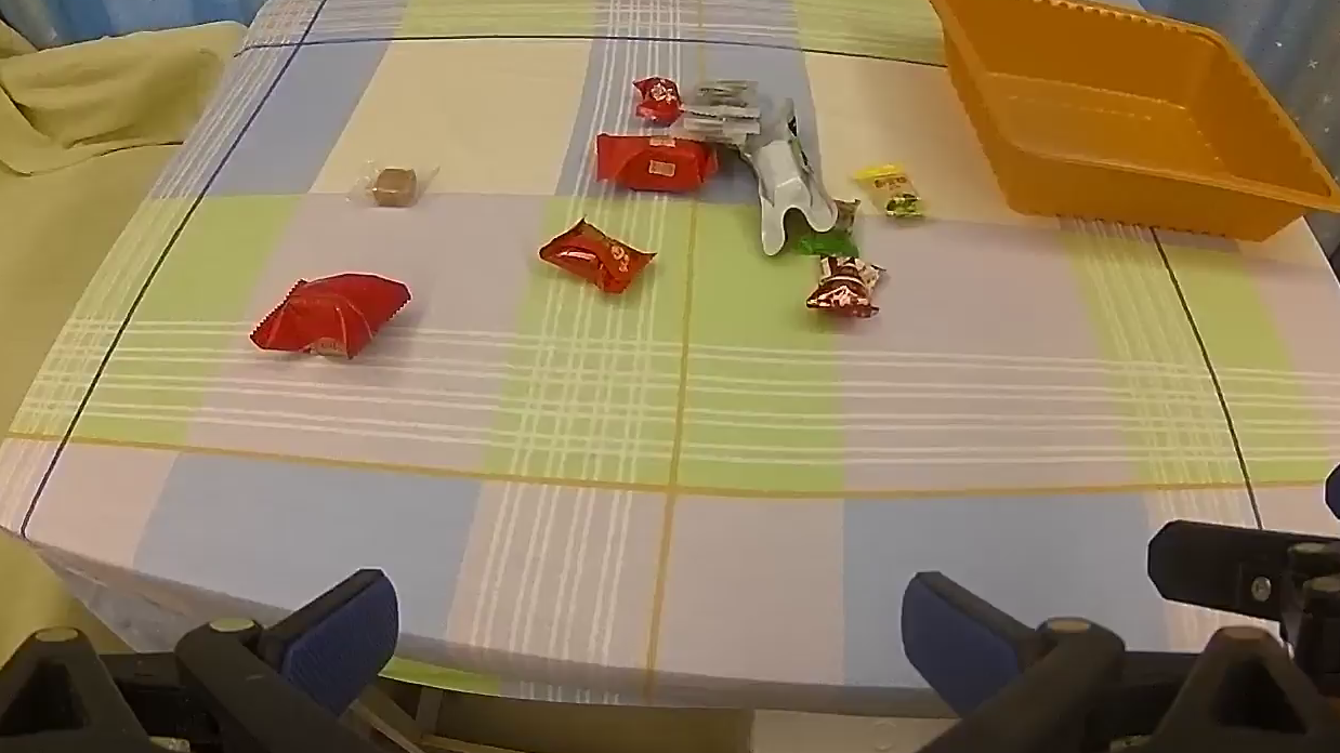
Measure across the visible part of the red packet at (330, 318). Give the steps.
Real size ≈ 3.6 cm
Edge pixels: (327, 355), (334, 276)
Size in the image = √((334 − 327)² + (355 − 276)²) = 79 px
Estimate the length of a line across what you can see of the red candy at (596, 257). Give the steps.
Real size ≈ 4.4 cm
Edge pixels: (555, 237), (636, 278)
Size in the image = √((636 − 555)² + (278 − 237)²) = 91 px
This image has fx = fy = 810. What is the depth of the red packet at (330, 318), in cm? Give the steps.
Depth = focal length × real size ÷ size in the image = 810 × 3.6 ÷ 79 = 36.9 cm
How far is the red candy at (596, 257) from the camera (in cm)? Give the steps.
Depth = focal length × real size ÷ size in the image = 810 × 4.4 ÷ 91 = 39.2 cm
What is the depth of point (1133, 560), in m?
0.308
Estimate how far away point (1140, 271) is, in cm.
41.6
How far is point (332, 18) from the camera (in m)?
0.560
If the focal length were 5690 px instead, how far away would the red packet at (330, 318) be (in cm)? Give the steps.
Depth = focal length × real size ÷ size in the image = 5690 × 3.6 ÷ 79 = 259.3 cm
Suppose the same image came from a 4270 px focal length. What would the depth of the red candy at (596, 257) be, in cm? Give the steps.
Depth = focal length × real size ÷ size in the image = 4270 × 4.4 ÷ 91 = 206.5 cm
